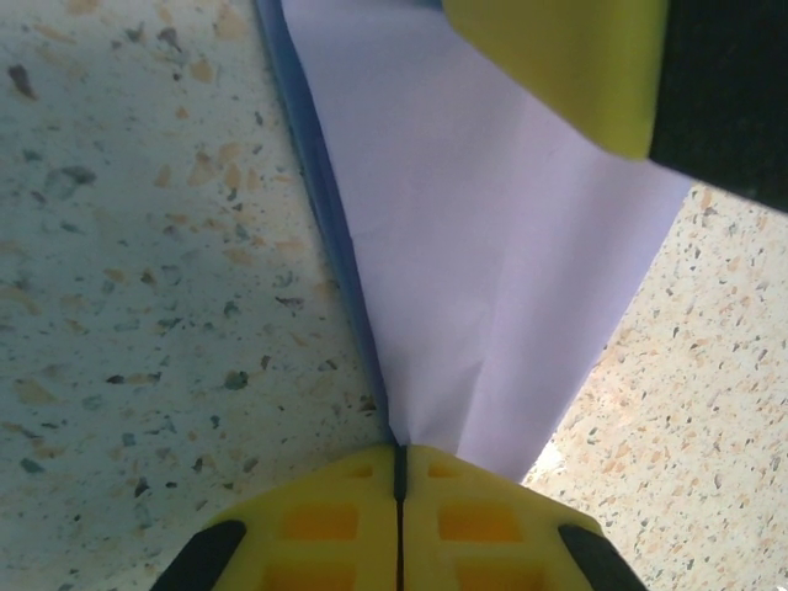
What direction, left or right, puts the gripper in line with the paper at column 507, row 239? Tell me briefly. With the gripper as reference, the paper at column 507, row 239 sits to the right.
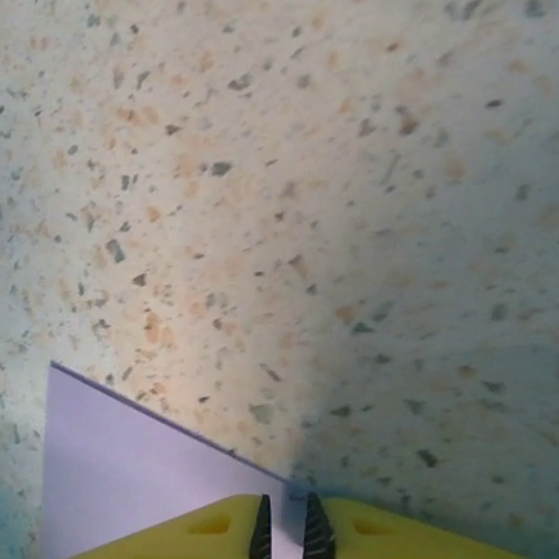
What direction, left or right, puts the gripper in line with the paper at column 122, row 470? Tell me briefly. With the gripper as reference, the paper at column 122, row 470 sits to the left.
